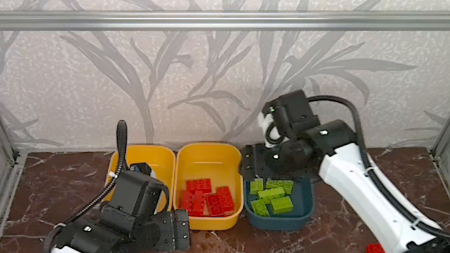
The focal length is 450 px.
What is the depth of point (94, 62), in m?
1.064
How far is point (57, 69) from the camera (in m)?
1.078
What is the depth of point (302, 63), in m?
1.076
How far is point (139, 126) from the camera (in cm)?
121.5
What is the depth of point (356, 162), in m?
0.639
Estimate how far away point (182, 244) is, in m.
0.740
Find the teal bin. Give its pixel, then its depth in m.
(292, 221), 1.080 m
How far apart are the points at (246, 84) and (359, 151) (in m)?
0.529
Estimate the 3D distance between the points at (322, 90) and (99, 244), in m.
0.782
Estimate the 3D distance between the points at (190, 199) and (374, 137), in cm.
55.7
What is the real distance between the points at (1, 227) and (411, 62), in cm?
105.8
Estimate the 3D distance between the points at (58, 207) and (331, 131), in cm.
72.1
